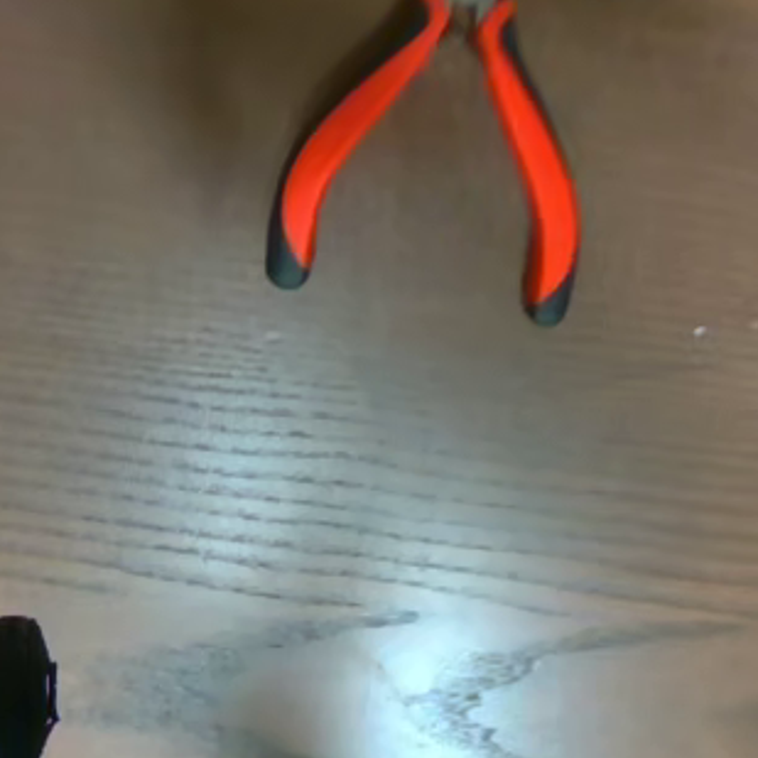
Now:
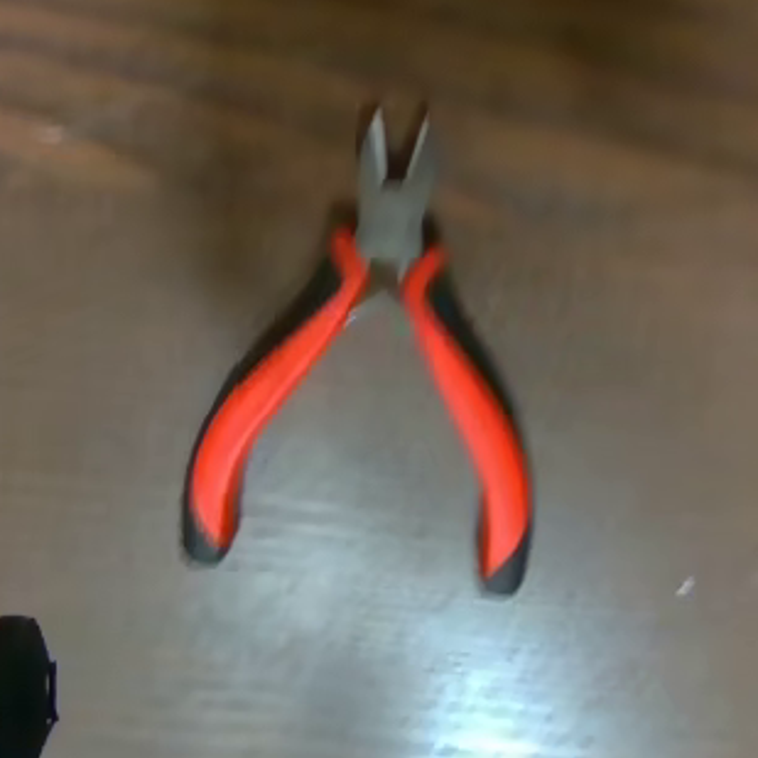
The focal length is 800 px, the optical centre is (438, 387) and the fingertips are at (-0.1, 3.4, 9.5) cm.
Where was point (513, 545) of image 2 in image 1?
[562, 274]
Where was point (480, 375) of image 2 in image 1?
[541, 120]
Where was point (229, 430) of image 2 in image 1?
[314, 161]
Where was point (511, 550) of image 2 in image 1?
[559, 278]
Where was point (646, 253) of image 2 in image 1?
[683, 23]
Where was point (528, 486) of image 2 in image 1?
[576, 223]
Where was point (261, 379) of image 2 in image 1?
[346, 111]
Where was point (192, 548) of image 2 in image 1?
[275, 274]
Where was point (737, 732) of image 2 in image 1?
[733, 465]
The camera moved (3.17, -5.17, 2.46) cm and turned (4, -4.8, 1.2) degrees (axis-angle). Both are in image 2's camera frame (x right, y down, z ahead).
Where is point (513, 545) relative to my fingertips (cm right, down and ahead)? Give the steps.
Match in image 1: (562, 274)
Lens distortion: small
With the camera's turn undone = (562, 274) rotated by (-4, 4.8, -1.2) degrees = (629, 326)
Shift in y = 326 - 545 = -219 px
Pixels from centre = 326 - 387 = -61 px
Depth = (focal length × move down - pixels from centre × move ahead) / shift = (800 × (-5.17) - (-61) × 2.46) / (-219) = (-4136 - (-150.06)) / (-219) = -3985.94 / (-219) = 18.2 cm
Right of the camera = (x - centre x) × depth / focal length = (513 - 438) × 18.2 / 800 = 1.7 cm
Down from the camera = (y - centre y) × depth / focal length = (545 - 387) × 18.2 / 800 = 3.6 cm
From the fingertips = (right, down, depth) - fingertips = (1.7, 3.6, 18.2) - (-0.1, 3.4, 9.5) = (1.8, 0.2, 8.7) cm
If I closed now, would that point be between the fingertips? no
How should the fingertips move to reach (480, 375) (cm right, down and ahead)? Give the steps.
Match in image 1: (541, 120)
Lens distortion: small
With the camera's turn undone = (541, 120) rotated by (-4, 4.8, -1.2) degrees = (602, 175)
Shift in y = 175 - 375 = -200 px
Pixels from centre = 175 - 387 = -212 px
Depth = (focal length × move down - pixels from centre × move ahead) / shift = (800 × (-5.17) - (-212) × 2.46) / (-200) = (-4136 - (-521.52)) / (-200) = -3614.48 / (-200) = 18.1 cm
Right of the camera = (x - centre x) × depth / focal length = (480 - 438) × 18.1 / 800 = 1.0 cm
Down from the camera = (y - centre y) × depth / focal length = (375 - 387) × 18.1 / 800 = -0.3 cm
From the fingertips = (right, down, depth) - fingertips = (1.0, -0.3, 18.1) - (-0.1, 3.4, 9.5) = (1.1, -3.7, 8.6) cm
If I closed now, would that point be between the fingertips? no
